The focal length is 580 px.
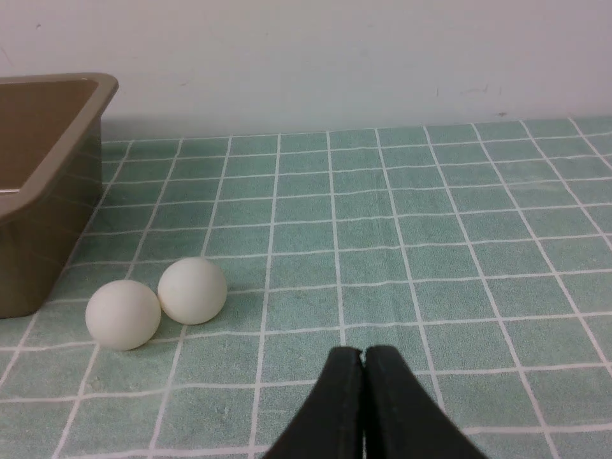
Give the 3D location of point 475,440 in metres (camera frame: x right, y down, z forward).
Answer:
(0.082, 0.102, 0.274)

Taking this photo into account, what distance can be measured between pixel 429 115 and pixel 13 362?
0.422 meters

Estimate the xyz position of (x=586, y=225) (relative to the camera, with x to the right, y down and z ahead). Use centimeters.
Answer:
(20.6, -0.3, 41.4)

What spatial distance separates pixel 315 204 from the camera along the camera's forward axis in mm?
464

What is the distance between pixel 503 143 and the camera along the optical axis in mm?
528

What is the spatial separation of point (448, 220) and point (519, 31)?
22.4 centimetres

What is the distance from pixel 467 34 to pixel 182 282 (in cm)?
36.3

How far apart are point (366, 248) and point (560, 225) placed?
0.477 feet

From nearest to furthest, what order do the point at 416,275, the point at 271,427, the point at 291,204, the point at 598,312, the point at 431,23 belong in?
the point at 271,427, the point at 598,312, the point at 416,275, the point at 291,204, the point at 431,23

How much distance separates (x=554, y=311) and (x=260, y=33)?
0.359 metres

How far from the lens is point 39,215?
35.8cm

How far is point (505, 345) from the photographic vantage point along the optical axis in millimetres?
323

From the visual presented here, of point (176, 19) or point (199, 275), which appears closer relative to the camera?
point (199, 275)

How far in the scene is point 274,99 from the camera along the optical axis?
576 mm

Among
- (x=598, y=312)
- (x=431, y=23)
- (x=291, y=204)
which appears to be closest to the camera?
(x=598, y=312)

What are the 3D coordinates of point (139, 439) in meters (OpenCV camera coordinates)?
(-0.083, 0.105, 0.295)

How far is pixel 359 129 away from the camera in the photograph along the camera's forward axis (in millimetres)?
591

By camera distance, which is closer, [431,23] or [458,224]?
[458,224]

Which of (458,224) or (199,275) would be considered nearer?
(199,275)

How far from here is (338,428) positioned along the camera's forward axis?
0.083 meters

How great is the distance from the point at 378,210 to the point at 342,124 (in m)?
0.168

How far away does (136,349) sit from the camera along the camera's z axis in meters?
0.348

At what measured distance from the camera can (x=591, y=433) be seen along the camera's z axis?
0.893 feet
